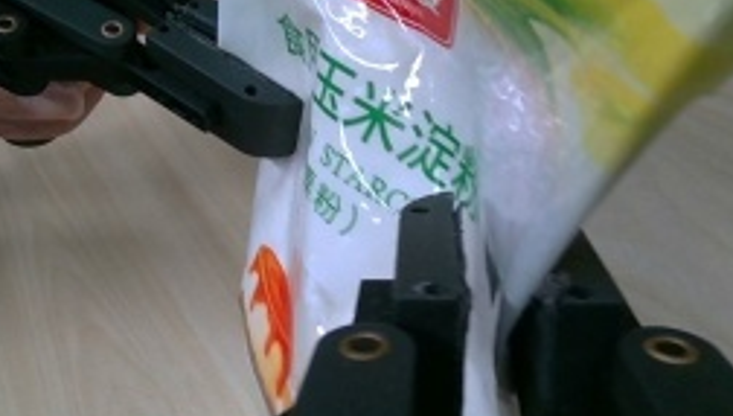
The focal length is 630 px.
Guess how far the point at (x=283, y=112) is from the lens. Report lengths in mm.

147 mm from the camera.

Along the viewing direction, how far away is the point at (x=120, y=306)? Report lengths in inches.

About 11 in from the camera.

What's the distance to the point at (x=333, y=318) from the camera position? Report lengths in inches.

I'd say 5 in.

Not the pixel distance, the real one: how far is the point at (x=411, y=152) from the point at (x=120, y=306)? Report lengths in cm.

20 cm or so.

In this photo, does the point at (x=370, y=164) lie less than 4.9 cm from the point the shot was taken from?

Nope.

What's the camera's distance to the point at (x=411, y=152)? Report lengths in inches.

Maybe 4 in.

